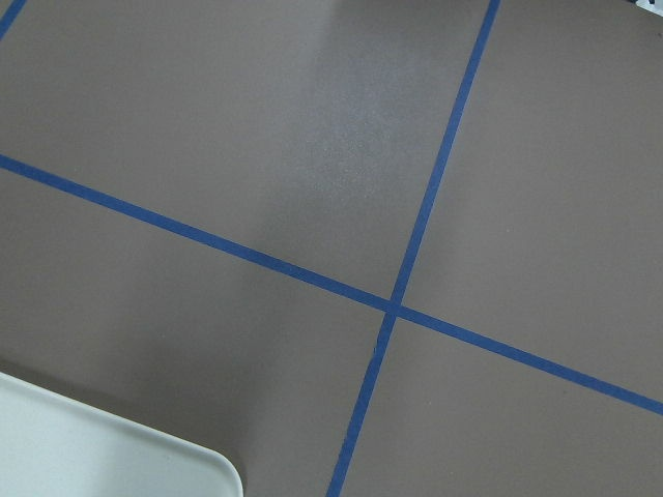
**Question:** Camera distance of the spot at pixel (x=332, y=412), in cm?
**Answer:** I'd estimate 38.1 cm.

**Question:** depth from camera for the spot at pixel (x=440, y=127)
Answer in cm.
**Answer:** Roughly 44.8 cm from the viewpoint.

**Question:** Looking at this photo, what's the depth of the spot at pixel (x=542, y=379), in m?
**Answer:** Maybe 0.409 m.

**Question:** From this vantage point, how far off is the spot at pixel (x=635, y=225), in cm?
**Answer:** I'd estimate 45.3 cm.

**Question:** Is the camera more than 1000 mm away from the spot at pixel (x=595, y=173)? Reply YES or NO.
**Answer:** NO

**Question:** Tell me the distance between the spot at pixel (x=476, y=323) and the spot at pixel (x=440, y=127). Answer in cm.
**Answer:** 18.3 cm

